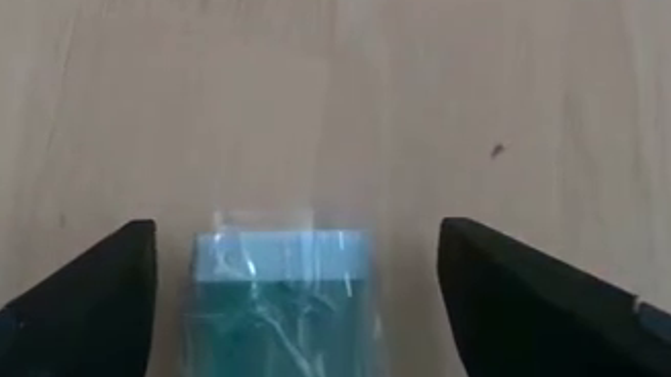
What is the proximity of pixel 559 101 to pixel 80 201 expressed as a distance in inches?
3.69

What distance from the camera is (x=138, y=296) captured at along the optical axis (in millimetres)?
87

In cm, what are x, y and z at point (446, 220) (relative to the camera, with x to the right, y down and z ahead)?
(1.8, 0.5, 11.3)

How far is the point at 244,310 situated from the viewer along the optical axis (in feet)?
0.36

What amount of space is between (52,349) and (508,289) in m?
0.06

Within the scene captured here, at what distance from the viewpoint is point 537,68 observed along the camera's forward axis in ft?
0.46

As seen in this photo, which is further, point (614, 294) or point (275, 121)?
point (275, 121)

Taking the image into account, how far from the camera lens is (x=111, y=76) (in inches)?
4.63

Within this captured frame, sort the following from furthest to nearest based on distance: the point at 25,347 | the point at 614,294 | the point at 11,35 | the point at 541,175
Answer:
1. the point at 541,175
2. the point at 11,35
3. the point at 614,294
4. the point at 25,347

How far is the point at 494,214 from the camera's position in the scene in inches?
5.13

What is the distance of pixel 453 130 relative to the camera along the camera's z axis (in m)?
0.13

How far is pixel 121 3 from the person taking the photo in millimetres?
121

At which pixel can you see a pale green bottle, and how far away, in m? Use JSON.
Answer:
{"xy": [283, 357], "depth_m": 0.110}

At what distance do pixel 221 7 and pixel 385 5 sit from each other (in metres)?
0.03

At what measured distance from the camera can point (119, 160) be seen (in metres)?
0.12

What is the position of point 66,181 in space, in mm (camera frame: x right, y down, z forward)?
(-47, -1, 112)

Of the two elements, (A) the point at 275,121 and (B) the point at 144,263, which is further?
(A) the point at 275,121

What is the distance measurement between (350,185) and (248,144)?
20mm
